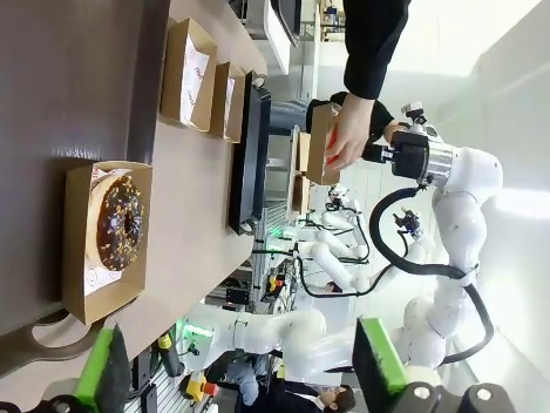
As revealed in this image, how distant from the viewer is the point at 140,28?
0.440 metres

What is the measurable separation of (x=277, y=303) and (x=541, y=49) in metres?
2.761

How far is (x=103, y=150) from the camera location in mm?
402

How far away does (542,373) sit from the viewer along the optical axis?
2.305 metres

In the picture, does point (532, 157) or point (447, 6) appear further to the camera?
point (447, 6)

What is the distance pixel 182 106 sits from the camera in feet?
1.851

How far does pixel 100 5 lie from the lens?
35.6cm

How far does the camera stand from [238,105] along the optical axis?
85.8 cm

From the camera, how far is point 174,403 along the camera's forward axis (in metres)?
1.097

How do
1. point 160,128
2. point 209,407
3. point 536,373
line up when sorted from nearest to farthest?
1. point 160,128
2. point 209,407
3. point 536,373

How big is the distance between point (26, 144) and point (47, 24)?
100mm

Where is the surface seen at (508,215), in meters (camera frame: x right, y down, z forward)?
(1.965, 0.088, 3.210)

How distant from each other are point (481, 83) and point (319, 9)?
1859mm

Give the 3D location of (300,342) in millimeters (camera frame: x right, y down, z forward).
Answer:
(70, 359, 1088)

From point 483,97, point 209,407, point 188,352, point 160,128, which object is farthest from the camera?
point 483,97

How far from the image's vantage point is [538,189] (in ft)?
8.997

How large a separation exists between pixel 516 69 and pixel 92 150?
146.75 inches

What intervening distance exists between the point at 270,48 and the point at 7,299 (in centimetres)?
143.1

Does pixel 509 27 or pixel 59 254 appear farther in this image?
pixel 509 27

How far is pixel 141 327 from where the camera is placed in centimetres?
53.7

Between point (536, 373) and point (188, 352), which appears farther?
point (536, 373)

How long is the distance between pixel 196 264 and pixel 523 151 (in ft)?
10.378

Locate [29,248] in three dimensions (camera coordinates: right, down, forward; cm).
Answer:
(-19.7, 3.5, 30.3)
